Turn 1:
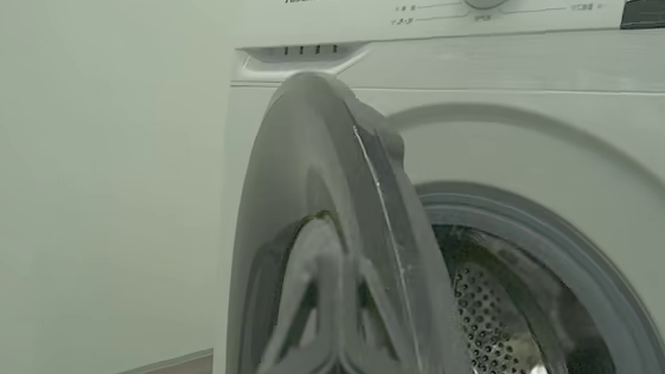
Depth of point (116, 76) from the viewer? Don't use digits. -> One hundred thirty-four centimetres.
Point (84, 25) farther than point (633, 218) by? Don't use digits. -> Ninety-three centimetres.
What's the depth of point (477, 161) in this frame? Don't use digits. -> Forty-three centimetres.
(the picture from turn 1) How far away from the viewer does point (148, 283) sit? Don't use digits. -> One hundred thirty-nine centimetres.
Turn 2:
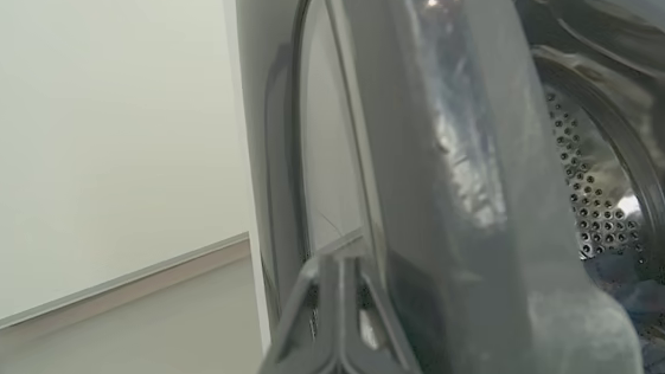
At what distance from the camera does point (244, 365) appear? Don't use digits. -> One hundred six centimetres.
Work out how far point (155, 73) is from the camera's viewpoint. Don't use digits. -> One hundred thirty centimetres.
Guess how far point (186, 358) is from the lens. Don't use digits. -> One hundred ten centimetres.
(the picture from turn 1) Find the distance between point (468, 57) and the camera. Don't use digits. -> Forty-four centimetres.
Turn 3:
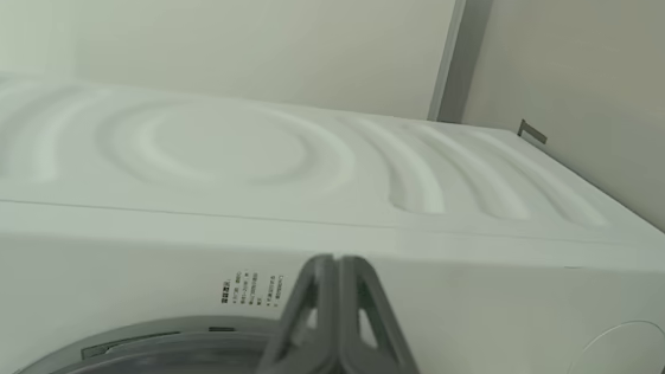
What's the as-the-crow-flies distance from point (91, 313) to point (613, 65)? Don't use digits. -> Sixty-two centimetres.
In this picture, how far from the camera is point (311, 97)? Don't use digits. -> One hundred fifteen centimetres.
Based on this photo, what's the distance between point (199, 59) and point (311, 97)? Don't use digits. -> Twenty-two centimetres.
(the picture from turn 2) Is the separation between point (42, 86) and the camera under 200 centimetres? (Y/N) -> Y.
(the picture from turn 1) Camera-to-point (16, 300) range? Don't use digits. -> One hundred eighteen centimetres.
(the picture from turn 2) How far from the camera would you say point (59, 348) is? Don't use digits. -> One hundred nineteen centimetres.
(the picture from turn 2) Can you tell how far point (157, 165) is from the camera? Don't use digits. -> One hundred thirty-two centimetres.
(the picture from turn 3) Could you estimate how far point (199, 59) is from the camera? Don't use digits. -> One hundred nine centimetres.
